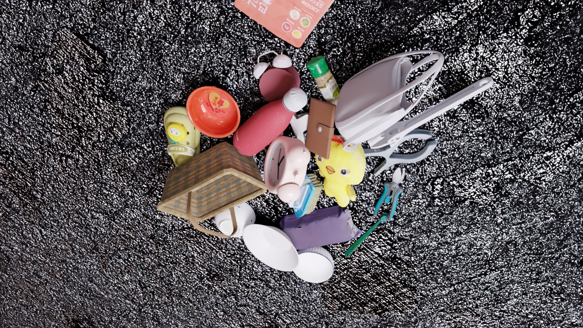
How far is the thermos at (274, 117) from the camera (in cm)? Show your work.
Edge pixels: (236, 149), (304, 92)
Real size parallel to the image plane ≈ 19.5 cm
Size in pixels = √((304 − 236)² + (149 − 92)²) = 89 px
Focal length ≈ 420 px
Distance from the camera = focal length × real size ÷ size in pixels = 420 × 19.5 ÷ 89 = 92.0 cm
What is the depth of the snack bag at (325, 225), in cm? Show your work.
Edge pixels: (281, 229), (351, 215)
Real size parallel to the image plane ≈ 18.8 cm
Size in pixels = √((351 − 281)² + (229 − 215)²) = 71 px
Distance from the camera = focal length × real size ÷ size in pixels = 420 × 18.8 ÷ 71 = 111.2 cm
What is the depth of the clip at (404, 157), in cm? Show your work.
Edge pixels: (366, 156), (431, 131)
Real size parallel to the image plane ≈ 15.8 cm
Size in pixels = √((431 − 366)² + (156 − 131)²) = 70 px
Distance from the camera = focal length × real size ÷ size in pixels = 420 × 15.8 ÷ 70 = 94.8 cm
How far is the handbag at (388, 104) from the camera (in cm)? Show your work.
Edge pixels: (335, 126), (442, 54)
Real size parallel to the image plane ≈ 24.3 cm
Size in pixels = √((442 − 335)² + (126 − 54)²) = 129 px
Distance from the camera = focal length × real size ÷ size in pixels = 420 × 24.3 ÷ 129 = 79.1 cm
